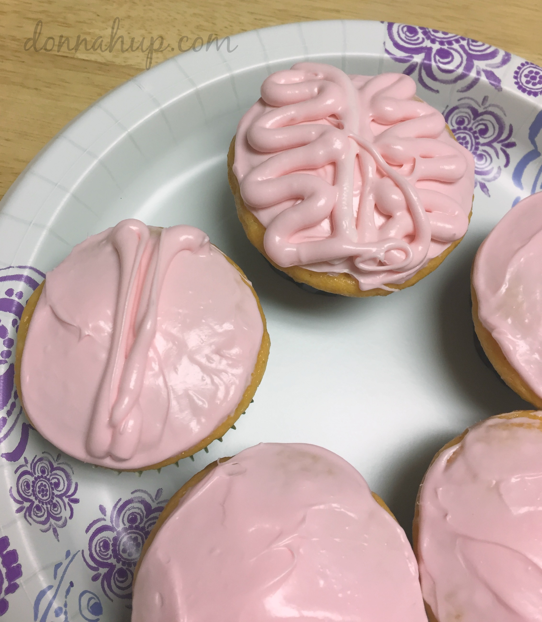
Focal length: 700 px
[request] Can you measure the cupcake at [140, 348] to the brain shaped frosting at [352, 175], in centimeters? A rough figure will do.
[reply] About 7 centimeters
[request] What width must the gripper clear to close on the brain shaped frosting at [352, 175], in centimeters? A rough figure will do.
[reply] About 7 centimeters
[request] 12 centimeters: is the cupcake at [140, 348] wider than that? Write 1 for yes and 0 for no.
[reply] 0
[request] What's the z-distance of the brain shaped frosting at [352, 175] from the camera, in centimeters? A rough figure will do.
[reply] About 19 centimeters
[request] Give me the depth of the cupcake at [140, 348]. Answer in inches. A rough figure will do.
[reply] About 7 inches
